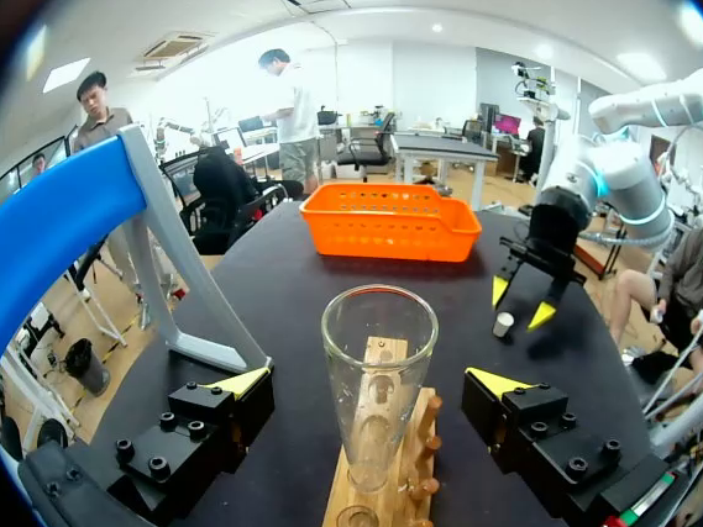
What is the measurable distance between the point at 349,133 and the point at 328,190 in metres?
3.74

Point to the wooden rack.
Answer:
(373, 518)

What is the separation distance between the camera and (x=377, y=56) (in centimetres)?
372.3

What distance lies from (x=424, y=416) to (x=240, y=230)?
3.751 feet

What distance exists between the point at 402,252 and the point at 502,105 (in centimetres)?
537.2

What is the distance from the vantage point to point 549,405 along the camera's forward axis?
0.05 meters

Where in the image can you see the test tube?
[376, 375]

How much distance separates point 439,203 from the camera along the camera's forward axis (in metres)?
0.50

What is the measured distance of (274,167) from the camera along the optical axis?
4165 mm

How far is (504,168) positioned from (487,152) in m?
3.16

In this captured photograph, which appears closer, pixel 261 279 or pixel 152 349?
pixel 152 349

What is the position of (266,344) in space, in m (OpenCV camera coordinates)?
(-0.107, 0.100, 0.304)

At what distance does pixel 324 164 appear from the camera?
3.51m

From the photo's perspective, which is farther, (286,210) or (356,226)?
(286,210)

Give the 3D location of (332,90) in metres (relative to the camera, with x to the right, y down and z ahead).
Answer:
(-0.395, -3.308, 4.221)

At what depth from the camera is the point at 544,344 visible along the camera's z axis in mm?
261

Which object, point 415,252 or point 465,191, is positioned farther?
point 465,191

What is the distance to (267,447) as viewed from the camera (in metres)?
0.19

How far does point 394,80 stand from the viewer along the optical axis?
3986 millimetres
